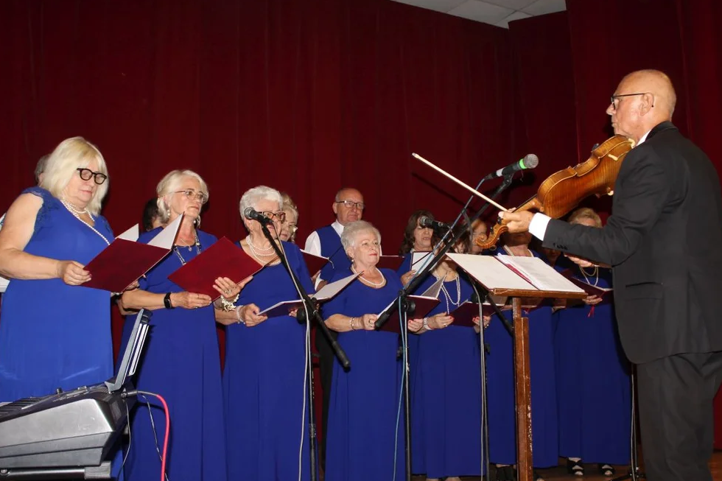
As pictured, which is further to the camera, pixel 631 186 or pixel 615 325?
pixel 615 325

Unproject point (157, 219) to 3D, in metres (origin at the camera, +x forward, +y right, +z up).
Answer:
(4.00, -1.26, 0.13)

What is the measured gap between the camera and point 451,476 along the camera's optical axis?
4.10 m

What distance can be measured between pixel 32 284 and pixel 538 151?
5418mm

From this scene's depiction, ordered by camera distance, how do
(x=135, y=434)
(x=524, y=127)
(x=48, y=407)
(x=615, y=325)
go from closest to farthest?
(x=48, y=407) < (x=135, y=434) < (x=615, y=325) < (x=524, y=127)

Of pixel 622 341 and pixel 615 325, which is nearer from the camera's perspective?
pixel 622 341

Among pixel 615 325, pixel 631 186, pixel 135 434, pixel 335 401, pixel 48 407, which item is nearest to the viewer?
pixel 48 407

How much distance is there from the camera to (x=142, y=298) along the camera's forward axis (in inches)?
122

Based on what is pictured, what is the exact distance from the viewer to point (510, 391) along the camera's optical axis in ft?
14.3

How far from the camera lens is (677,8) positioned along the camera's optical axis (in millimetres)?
5360

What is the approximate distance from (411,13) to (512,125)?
5.32ft

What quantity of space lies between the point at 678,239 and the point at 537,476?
99.2 inches

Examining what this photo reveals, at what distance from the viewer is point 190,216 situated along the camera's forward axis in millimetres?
3383

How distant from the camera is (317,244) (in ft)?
16.6

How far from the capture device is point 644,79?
8.57 ft

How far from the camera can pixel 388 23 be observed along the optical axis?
6.20 meters

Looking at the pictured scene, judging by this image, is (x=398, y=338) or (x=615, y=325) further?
(x=615, y=325)

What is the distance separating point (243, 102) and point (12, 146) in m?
1.76

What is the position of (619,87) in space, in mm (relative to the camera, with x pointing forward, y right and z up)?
(2705, 1073, 637)

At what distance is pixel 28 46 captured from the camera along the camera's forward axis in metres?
4.41

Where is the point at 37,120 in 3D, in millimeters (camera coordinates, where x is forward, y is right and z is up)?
(4402, -2219, 823)

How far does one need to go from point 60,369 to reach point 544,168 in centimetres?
540

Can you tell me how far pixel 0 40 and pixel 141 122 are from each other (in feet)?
3.40
